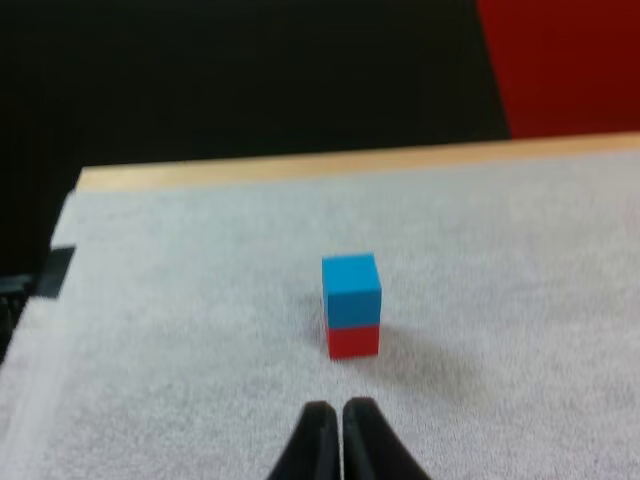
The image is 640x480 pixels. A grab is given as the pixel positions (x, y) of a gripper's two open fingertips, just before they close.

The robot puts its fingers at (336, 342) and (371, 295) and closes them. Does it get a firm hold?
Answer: No

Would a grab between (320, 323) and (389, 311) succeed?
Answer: Yes

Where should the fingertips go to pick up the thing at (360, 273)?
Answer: [[310, 305], [391, 297]]

